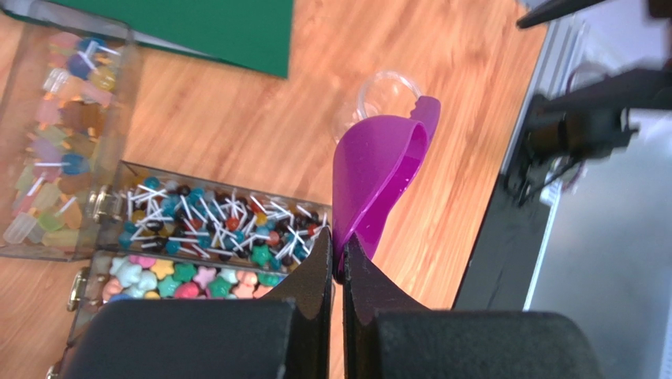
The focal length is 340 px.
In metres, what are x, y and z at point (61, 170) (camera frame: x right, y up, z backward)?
(-0.273, 0.022, -0.328)

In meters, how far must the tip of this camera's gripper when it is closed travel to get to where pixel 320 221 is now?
0.269

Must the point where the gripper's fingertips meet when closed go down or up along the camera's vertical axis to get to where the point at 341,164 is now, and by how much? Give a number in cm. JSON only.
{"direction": "up", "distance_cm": 3.1}

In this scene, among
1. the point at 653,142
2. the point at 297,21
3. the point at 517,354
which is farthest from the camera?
the point at 653,142

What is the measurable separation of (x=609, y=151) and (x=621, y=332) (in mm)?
362

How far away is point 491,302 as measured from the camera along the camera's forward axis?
19.78 inches

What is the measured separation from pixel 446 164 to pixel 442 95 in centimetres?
10.9

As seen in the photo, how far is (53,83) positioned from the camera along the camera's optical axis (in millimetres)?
334

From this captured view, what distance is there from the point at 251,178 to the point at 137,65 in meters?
0.172

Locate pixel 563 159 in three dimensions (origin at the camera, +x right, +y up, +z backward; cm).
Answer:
(35.9, 5.5, -54.5)

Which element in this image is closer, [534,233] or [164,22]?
[164,22]

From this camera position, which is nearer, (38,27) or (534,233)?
(38,27)

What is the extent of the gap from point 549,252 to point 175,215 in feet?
1.832

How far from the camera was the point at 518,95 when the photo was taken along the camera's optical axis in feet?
1.908

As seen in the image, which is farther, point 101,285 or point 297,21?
point 297,21

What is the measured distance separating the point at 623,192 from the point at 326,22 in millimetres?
631

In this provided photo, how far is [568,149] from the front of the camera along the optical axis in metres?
0.494

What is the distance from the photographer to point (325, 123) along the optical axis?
1.476ft

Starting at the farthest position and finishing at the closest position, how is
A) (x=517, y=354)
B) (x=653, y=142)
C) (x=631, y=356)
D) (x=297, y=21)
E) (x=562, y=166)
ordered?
1. (x=653, y=142)
2. (x=631, y=356)
3. (x=562, y=166)
4. (x=297, y=21)
5. (x=517, y=354)

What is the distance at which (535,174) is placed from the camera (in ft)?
1.820

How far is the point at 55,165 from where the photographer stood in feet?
1.073

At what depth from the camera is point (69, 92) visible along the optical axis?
1.109 ft

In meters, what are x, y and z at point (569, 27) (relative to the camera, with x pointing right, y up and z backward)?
(0.441, 0.321, -0.653)

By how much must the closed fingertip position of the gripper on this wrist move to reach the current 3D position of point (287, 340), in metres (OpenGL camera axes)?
(-0.004, 0.004, 0.116)

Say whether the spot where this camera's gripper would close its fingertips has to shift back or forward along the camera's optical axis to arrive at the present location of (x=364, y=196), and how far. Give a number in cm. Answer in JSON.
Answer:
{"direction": "back", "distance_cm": 1.9}

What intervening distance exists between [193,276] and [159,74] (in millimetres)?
231

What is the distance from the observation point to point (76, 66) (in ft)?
1.116
